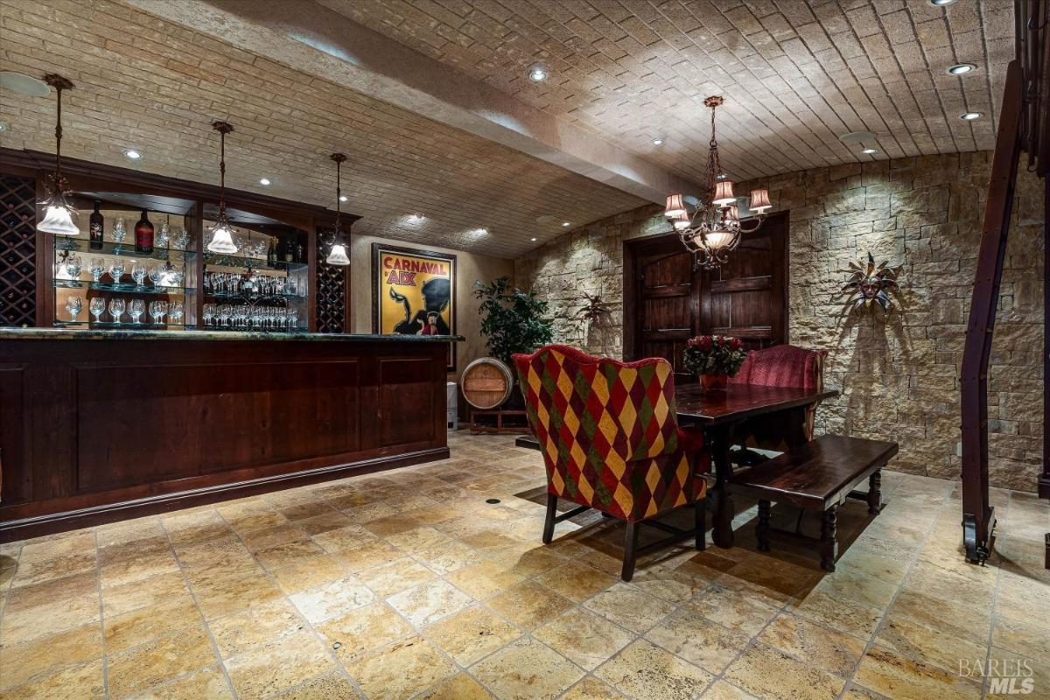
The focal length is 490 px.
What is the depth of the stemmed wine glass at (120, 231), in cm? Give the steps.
Opposite edges: (120, 217), (118, 248)
Physical size ≈ 26.6 cm
Size in pixels = √((120 − 118)² + (248 − 217)²) = 31 px
Depth = focal length × physical size / size in pixels = 490 × 26.6 / 31 = 420.5 cm
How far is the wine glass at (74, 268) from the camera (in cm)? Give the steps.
Opposite edges: (73, 255), (74, 286)
Physical size ≈ 25.3 cm
Size in pixels = √((74 − 73)² + (286 − 255)²) = 31 px
Depth = focal length × physical size / size in pixels = 490 × 25.3 / 31 = 399.9 cm
